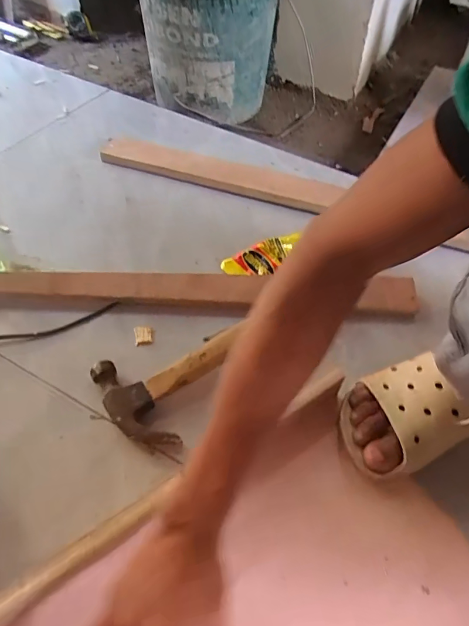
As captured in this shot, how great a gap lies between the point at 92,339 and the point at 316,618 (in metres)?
0.385

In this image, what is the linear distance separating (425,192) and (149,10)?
0.889 metres

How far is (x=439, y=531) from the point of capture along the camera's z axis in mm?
450

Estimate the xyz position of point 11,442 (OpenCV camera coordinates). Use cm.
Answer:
(-24.1, 13.8, 50.3)

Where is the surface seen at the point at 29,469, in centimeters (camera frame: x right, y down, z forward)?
(-21.3, 16.1, 48.6)

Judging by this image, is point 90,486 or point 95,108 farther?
point 95,108

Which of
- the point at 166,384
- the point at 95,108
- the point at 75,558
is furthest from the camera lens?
the point at 95,108

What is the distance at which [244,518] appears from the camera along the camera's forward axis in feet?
1.459

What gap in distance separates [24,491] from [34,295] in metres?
0.253

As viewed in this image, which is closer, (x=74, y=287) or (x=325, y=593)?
(x=325, y=593)

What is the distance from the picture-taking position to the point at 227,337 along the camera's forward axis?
53.9 centimetres

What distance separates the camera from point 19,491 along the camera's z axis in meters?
0.469

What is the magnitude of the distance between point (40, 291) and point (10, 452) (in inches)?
8.25

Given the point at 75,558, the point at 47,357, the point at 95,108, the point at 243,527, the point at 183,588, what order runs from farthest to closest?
the point at 95,108, the point at 47,357, the point at 243,527, the point at 75,558, the point at 183,588

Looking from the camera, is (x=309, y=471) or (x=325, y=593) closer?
(x=325, y=593)

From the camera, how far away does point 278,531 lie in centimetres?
44.1

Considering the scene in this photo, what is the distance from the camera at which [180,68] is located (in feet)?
2.820

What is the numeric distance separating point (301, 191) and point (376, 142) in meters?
0.355

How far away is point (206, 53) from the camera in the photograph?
2.683ft

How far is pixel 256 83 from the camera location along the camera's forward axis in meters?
0.917

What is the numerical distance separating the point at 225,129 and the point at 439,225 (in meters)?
0.722

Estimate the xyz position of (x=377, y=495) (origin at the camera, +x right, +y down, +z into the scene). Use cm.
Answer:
(14.7, 18.6, 46.5)

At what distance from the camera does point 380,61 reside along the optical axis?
1077 mm
